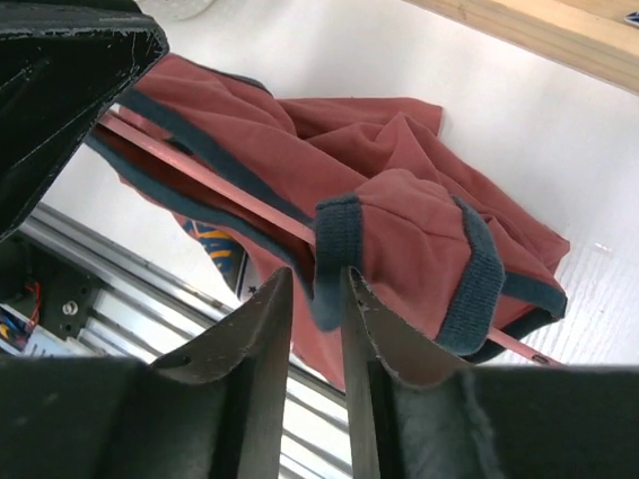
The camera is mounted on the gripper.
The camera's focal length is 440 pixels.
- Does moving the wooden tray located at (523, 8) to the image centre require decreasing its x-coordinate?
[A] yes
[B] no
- A
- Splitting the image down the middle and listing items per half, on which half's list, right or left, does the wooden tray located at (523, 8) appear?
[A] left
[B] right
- B
